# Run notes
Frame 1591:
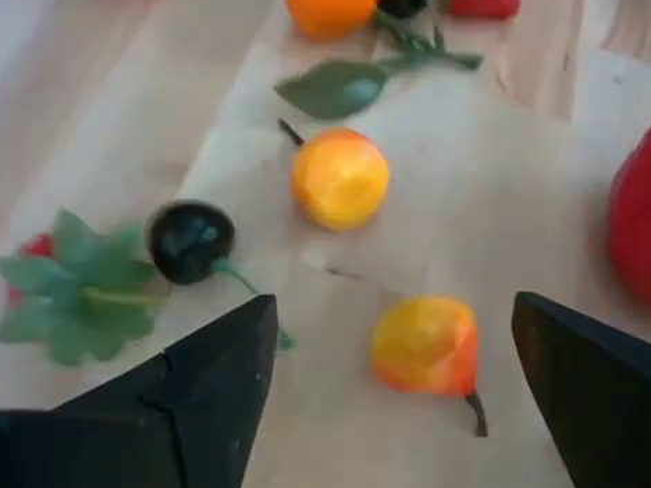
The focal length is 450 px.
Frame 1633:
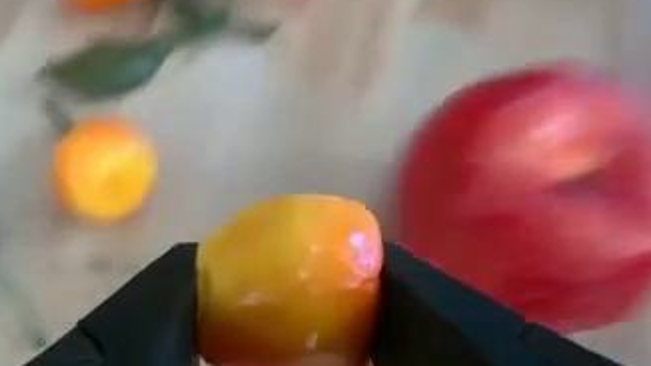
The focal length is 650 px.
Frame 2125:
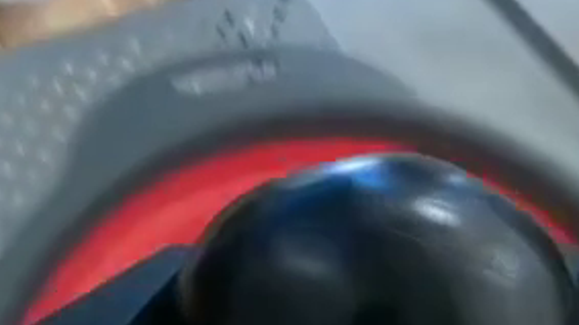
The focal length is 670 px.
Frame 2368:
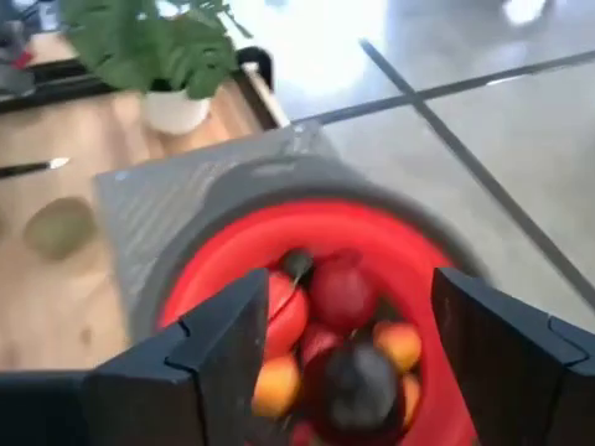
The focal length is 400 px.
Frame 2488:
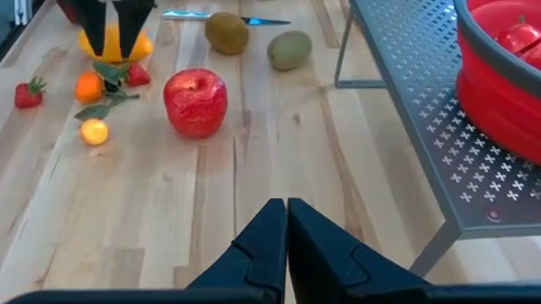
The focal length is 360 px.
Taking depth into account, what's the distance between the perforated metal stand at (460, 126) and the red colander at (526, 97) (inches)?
Roughly 2.9 inches.

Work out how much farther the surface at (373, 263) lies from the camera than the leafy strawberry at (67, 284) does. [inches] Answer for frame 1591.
Roughly 1.3 inches.

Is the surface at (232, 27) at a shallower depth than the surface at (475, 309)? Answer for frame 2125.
Nope.

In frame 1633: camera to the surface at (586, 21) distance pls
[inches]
Roughly 11.8 inches.

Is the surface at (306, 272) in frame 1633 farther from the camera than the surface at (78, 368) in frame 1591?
Nope.

